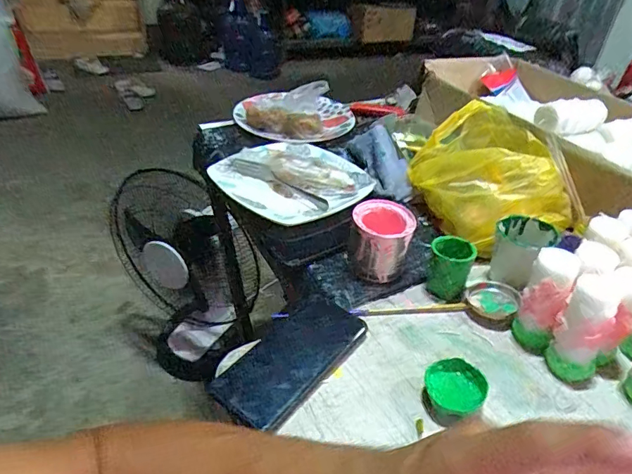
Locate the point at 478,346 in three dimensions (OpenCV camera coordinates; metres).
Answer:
(0.176, 0.118, 0.495)

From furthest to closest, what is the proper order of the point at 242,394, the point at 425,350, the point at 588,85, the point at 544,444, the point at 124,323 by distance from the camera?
the point at 124,323
the point at 588,85
the point at 425,350
the point at 242,394
the point at 544,444

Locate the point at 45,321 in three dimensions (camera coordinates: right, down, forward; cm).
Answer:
(-95.5, 29.9, 162.0)

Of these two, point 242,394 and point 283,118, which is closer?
point 242,394

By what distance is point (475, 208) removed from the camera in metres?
0.600

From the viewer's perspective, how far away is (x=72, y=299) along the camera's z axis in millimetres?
1764

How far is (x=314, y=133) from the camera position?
33.09 inches

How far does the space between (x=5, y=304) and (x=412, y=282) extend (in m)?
1.674

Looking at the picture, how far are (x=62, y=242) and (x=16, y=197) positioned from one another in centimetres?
33.8

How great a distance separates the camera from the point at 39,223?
2.104 meters

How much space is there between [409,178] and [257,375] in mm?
385

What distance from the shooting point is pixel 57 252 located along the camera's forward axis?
1979 millimetres

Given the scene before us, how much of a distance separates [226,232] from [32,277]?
1.128 meters

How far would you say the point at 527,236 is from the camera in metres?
0.569

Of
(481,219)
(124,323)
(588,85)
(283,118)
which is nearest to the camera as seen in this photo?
(481,219)

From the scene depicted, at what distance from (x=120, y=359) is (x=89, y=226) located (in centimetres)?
64.4

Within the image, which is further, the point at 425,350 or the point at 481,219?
the point at 481,219

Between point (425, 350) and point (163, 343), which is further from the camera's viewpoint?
point (163, 343)

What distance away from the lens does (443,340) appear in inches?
19.74

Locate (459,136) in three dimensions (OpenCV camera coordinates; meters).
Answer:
(0.221, -0.156, 0.708)

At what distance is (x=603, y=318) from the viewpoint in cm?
41.8

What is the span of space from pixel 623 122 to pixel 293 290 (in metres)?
0.628

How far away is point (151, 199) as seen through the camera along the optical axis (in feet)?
3.897
